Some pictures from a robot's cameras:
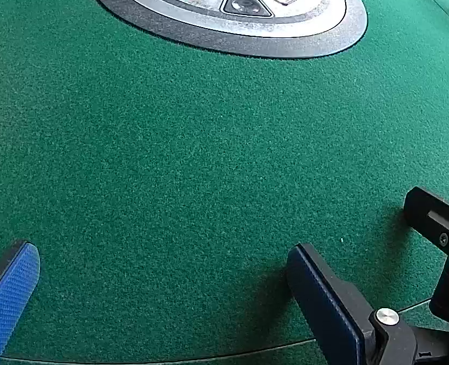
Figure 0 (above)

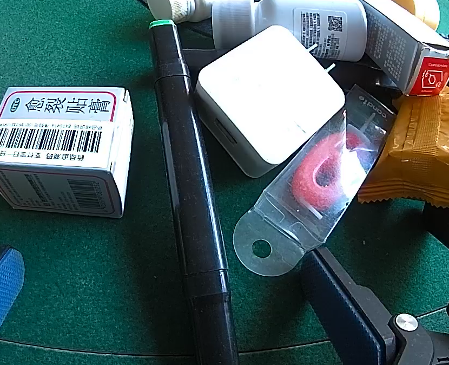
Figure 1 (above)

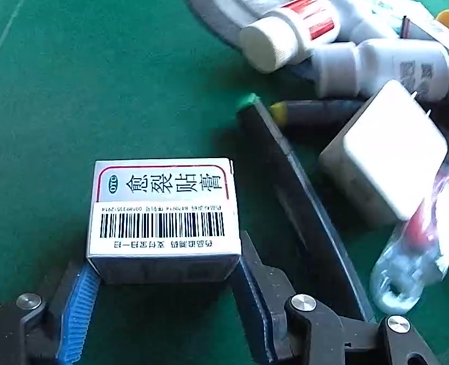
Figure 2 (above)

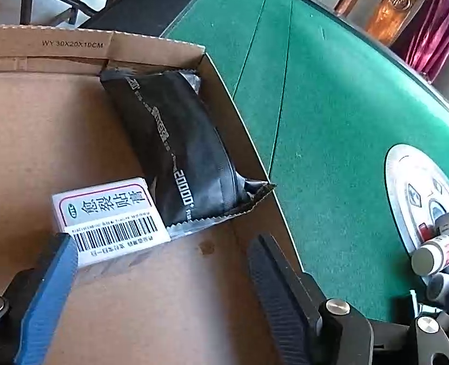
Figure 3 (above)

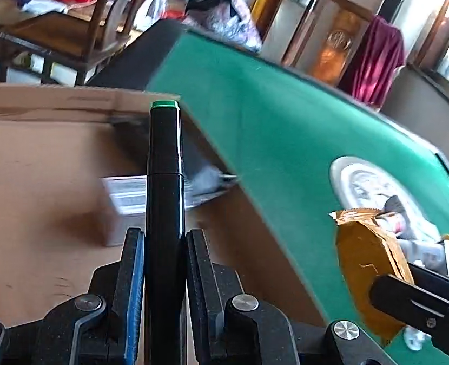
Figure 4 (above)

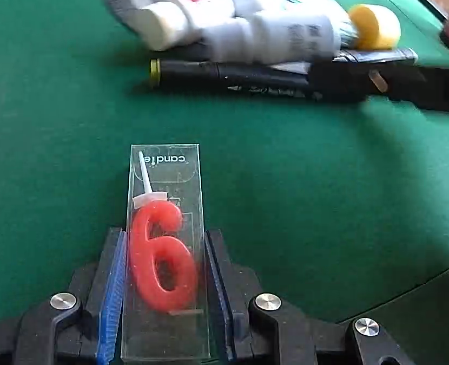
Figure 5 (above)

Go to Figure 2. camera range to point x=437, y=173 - 144mm
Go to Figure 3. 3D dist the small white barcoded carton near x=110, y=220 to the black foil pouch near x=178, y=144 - 60mm
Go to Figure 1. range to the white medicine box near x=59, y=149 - 89mm
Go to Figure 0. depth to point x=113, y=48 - 169mm
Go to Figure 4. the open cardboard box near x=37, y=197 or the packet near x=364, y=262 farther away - the open cardboard box
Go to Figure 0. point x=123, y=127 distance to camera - 144mm
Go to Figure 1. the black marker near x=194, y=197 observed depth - 106mm
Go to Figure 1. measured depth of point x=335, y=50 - 150mm
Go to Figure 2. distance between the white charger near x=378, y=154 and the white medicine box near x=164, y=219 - 87mm
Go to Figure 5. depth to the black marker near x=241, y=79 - 185mm
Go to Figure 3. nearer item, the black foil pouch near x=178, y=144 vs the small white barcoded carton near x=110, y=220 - the small white barcoded carton
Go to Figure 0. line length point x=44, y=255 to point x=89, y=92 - 84mm
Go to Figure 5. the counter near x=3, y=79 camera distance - 160mm
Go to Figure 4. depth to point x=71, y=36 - 1075mm
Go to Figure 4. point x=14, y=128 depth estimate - 249mm
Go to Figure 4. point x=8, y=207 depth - 198mm
